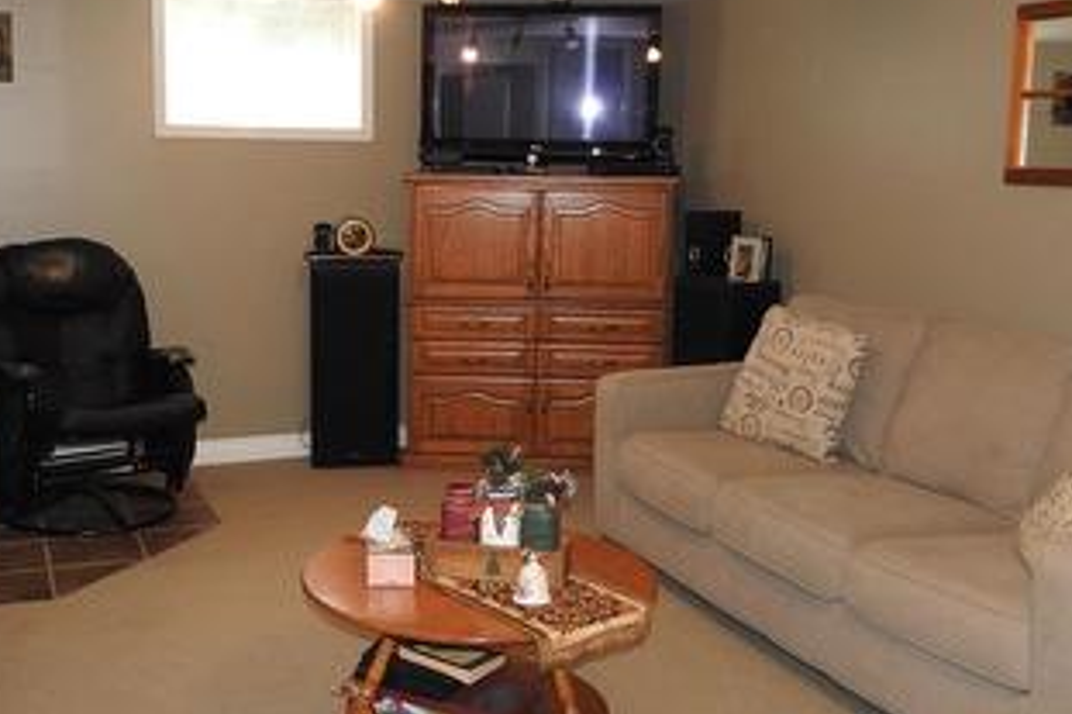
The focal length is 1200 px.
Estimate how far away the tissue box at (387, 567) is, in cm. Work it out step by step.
Endpoints: (365, 567), (417, 567)
True size ≈ 12.4 cm
Apparent size = 417 − 365 = 52 px
Depth = focal length × true size ÷ apparent size = 1200 × 12.4 ÷ 52 = 286.2 cm
